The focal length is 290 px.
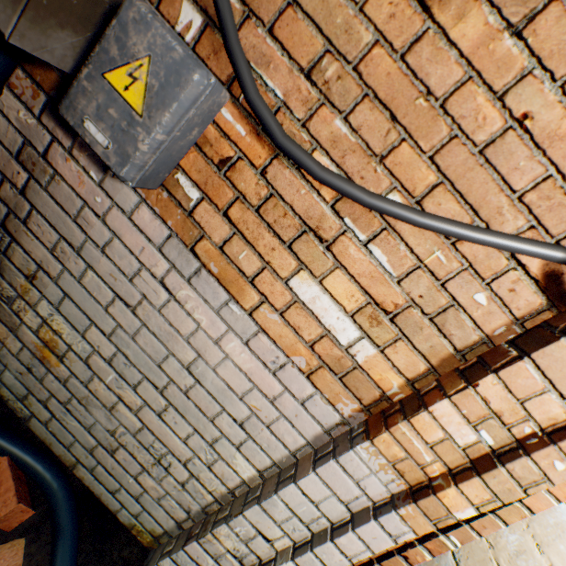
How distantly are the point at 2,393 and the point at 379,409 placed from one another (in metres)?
1.75

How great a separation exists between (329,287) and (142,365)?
2.78ft

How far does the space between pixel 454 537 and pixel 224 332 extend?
1.29m

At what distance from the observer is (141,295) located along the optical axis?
1146mm

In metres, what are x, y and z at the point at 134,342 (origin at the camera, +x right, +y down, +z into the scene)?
(-0.61, 0.24, 1.21)

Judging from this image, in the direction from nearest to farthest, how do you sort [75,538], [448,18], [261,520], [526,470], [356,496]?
[448,18] → [526,470] → [356,496] → [261,520] → [75,538]

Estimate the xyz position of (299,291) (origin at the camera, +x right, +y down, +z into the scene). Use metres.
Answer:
(0.05, 0.03, 1.00)

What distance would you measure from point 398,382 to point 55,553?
1535 millimetres

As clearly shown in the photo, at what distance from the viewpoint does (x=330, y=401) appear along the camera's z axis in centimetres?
109

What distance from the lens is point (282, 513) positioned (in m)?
1.13

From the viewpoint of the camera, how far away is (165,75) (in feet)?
2.49

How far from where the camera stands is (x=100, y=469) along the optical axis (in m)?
1.42

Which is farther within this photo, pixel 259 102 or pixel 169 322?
pixel 169 322

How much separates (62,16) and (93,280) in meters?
0.82

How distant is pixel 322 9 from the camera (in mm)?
763

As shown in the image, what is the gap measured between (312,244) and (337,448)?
2.40 feet

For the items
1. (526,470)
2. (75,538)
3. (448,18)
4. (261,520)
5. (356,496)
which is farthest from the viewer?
(75,538)

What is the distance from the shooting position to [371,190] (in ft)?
2.83

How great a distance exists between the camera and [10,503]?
1.14m

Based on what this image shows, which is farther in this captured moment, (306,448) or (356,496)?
(306,448)

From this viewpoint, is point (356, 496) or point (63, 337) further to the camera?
point (63, 337)

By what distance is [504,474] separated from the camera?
0.84 m

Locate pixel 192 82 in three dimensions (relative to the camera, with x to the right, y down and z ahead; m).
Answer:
(-0.23, -0.51, 0.75)
